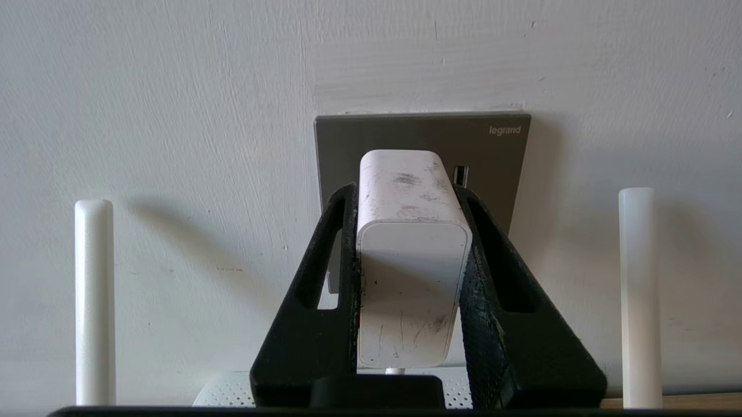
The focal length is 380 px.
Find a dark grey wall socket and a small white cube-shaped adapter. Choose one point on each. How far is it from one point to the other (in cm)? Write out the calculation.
Dark grey wall socket: pixel (475, 139), depth ≈ 16.4 cm
Small white cube-shaped adapter: pixel (413, 239), depth ≈ 9.6 cm
Offset in the image plane ≈ 5.2 cm
Depth offset = 16.4 - 9.6 = 6.8 cm
Total distance = √(offset in the image plane² + depth offset²) = √(5.2² + 6.8²) = 8.6 cm
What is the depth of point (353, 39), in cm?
15.4
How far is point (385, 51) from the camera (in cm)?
15.7
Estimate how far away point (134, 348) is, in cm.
22.4
